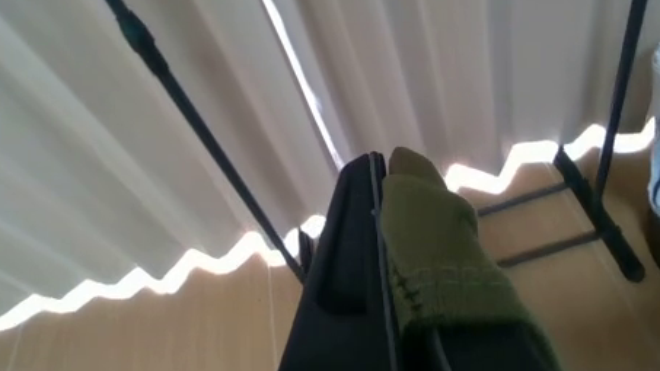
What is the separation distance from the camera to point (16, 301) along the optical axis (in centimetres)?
148.1

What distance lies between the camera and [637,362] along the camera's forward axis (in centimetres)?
96.5

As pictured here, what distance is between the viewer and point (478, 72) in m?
1.02

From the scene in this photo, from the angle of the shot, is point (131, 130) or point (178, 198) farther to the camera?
point (178, 198)

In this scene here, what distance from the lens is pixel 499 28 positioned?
37.49 inches

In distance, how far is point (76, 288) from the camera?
1.47 metres

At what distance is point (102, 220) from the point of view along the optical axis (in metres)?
1.25

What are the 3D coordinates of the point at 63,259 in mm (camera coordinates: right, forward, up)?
(-737, 1350, -205)

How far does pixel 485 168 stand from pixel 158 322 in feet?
3.36

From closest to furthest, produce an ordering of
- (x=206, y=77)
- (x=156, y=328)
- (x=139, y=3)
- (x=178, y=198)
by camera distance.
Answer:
(x=139, y=3), (x=206, y=77), (x=178, y=198), (x=156, y=328)

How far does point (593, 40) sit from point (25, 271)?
1.57m

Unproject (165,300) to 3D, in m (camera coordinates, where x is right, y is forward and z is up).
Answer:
(-0.490, 1.443, -0.341)

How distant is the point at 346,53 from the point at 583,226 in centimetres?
74.1

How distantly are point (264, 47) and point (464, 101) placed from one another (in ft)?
1.55

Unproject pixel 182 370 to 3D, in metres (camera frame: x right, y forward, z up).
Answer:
(-0.393, 1.289, -0.492)

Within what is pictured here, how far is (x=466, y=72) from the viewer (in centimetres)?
102.9

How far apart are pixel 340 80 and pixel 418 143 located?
264 millimetres

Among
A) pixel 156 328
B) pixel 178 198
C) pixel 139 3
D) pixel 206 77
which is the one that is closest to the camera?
pixel 139 3

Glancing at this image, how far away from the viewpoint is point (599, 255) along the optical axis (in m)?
1.12

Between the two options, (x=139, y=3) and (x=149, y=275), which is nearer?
(x=139, y=3)

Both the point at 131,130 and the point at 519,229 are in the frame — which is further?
the point at 519,229

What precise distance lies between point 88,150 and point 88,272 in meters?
0.49

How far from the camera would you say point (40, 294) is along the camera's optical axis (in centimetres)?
147.2
